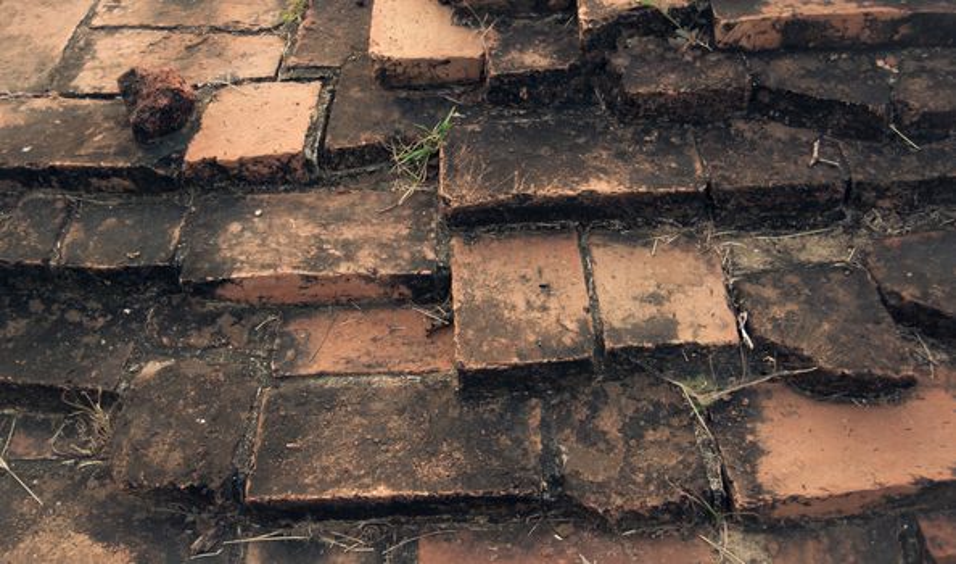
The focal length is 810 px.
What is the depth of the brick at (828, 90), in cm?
207.0
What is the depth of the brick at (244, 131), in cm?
220.5
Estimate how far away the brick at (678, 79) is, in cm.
209.0
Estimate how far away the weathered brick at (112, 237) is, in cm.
212.3
